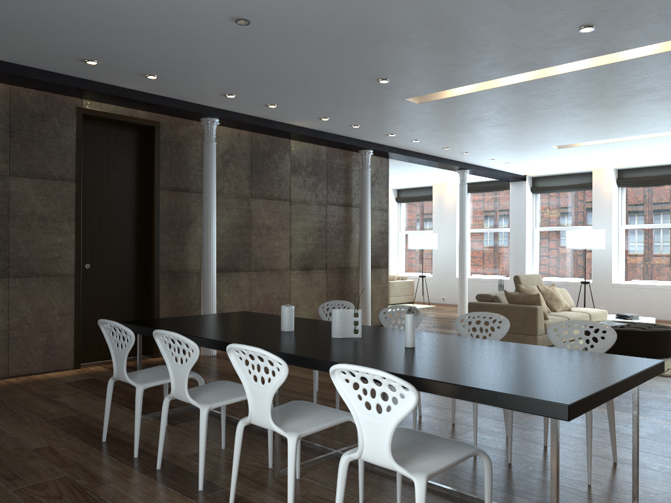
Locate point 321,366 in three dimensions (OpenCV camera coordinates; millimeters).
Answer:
(-70, 567, 2868)

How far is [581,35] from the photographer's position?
15.1ft

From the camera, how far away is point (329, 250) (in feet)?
29.6

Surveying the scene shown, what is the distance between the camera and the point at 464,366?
271 centimetres

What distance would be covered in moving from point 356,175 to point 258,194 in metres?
2.08

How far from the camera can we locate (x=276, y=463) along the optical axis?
3260 millimetres

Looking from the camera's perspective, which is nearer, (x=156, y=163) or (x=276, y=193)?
(x=156, y=163)

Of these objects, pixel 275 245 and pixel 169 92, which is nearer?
pixel 169 92

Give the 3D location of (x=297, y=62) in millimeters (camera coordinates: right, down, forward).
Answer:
(-350, -1726, 5305)

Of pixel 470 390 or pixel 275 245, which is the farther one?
pixel 275 245

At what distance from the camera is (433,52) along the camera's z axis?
16.5 feet

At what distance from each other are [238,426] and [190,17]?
9.92 feet

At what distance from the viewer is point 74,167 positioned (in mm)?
6193

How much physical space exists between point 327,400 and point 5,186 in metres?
3.78

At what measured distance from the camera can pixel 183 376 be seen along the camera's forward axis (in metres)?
3.18

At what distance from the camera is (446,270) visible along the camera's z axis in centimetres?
1440

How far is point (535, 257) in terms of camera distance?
43.2 feet

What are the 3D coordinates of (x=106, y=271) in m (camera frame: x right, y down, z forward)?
(-2.64, 0.23, 6.69)

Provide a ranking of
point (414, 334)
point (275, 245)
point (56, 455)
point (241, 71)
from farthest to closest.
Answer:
point (275, 245), point (241, 71), point (56, 455), point (414, 334)

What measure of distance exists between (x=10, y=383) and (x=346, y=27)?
4.49m

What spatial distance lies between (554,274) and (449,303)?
263 cm

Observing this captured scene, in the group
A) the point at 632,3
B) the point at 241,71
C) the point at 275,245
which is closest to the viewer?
the point at 632,3

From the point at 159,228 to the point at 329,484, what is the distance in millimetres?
4549
